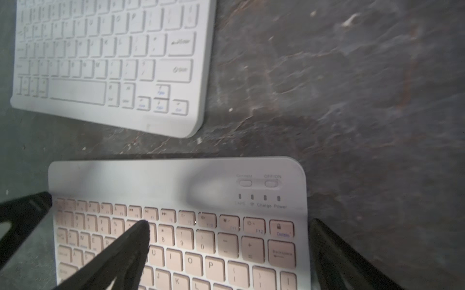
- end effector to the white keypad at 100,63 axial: 9.6 cm
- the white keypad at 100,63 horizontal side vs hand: left
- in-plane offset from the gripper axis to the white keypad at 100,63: 11.7 cm left / 8.1 cm up
